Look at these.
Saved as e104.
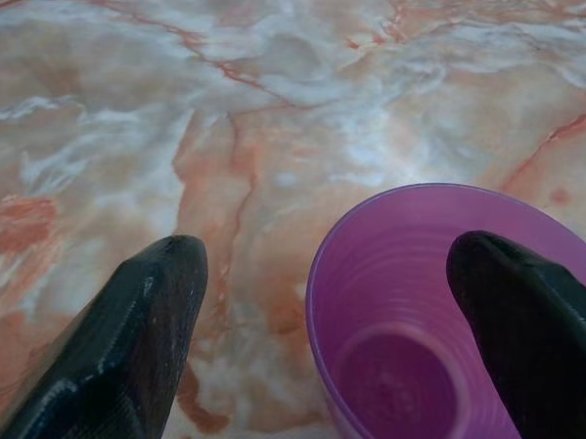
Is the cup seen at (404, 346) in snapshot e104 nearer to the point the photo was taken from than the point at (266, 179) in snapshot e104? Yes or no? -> Yes.
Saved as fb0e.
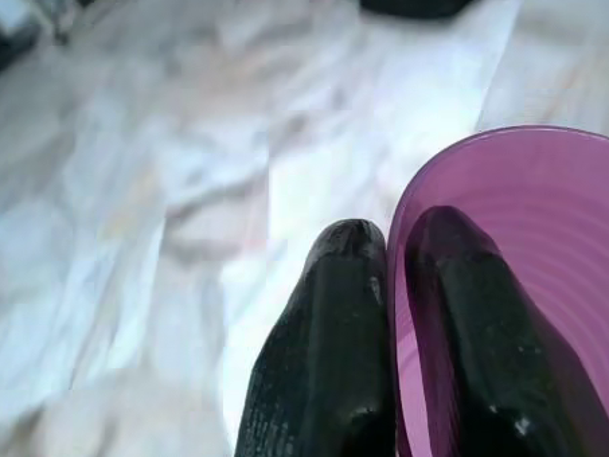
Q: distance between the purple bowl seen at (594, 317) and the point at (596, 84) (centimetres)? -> 103.9
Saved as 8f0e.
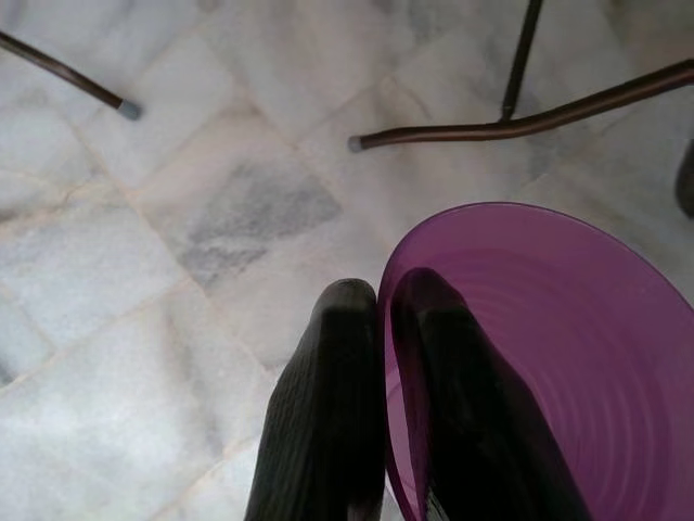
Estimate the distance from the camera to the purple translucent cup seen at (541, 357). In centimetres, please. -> 13.6
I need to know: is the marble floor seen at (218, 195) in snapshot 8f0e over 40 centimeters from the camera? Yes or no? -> Yes.
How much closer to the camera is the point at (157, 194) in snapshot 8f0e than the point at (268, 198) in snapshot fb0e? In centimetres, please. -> 44.2
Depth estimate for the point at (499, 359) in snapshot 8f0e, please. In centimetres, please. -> 6.7
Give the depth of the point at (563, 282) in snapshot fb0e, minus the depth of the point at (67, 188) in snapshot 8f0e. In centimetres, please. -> -57.1
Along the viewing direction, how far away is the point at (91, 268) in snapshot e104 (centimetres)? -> 19.4
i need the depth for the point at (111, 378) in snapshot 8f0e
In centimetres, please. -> 64.8
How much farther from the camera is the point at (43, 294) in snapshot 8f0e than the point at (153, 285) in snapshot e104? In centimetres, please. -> 60.0
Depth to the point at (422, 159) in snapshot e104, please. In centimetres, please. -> 23.6
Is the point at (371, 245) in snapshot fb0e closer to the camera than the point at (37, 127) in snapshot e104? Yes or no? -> Yes.
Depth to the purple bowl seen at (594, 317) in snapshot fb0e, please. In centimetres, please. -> 12.3
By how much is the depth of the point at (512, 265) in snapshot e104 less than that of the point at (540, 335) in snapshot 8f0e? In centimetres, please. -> 6.1
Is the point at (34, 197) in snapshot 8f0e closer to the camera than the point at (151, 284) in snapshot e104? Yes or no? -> No.
